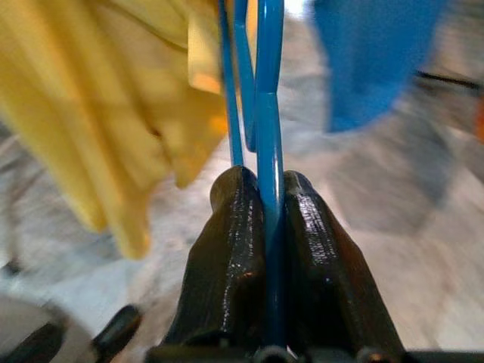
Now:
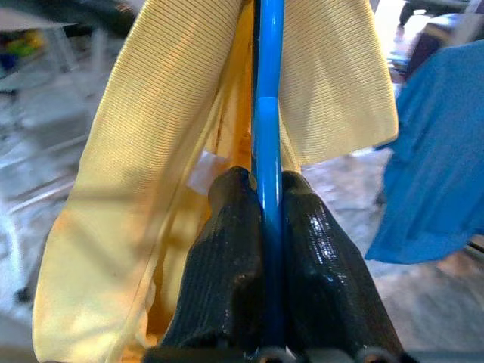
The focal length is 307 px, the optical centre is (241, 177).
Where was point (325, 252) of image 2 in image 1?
on the gripper
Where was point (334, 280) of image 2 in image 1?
on the gripper
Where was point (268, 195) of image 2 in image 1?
moved
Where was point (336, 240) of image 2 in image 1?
on the gripper
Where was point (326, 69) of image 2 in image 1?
out of view
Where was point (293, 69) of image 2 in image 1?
out of view
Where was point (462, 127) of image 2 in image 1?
out of view
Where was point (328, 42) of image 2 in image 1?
out of view
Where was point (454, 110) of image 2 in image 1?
out of view
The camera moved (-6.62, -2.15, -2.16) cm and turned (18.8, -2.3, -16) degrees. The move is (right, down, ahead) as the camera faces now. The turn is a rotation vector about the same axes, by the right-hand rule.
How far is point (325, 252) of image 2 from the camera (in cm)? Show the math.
Match in image 1: it moves with the camera, so can't triangulate
Depth by eye ≈ 6.2 cm
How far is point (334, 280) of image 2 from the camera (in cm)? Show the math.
Match in image 1: it moves with the camera, so can't triangulate
Depth by eye ≈ 5.8 cm
